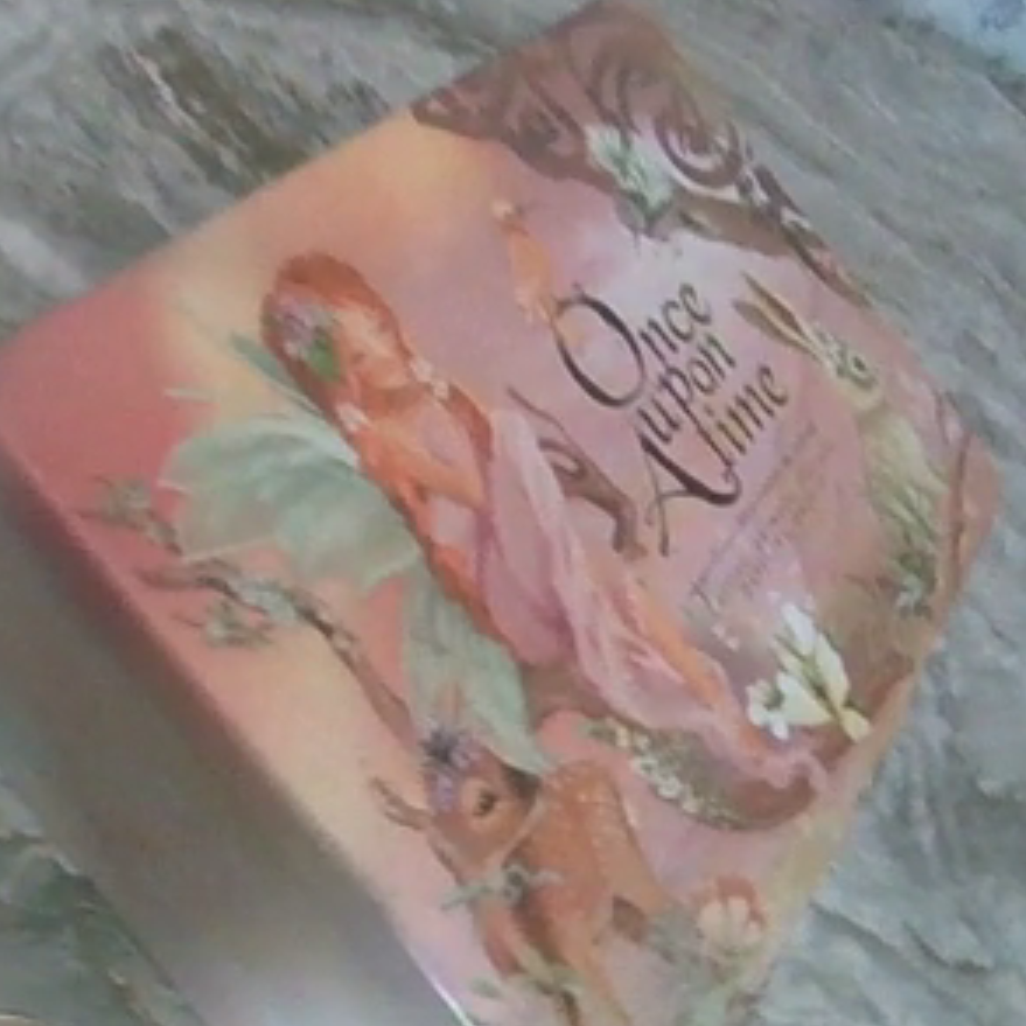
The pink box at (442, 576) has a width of 18cm.
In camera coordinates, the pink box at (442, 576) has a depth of 25cm.
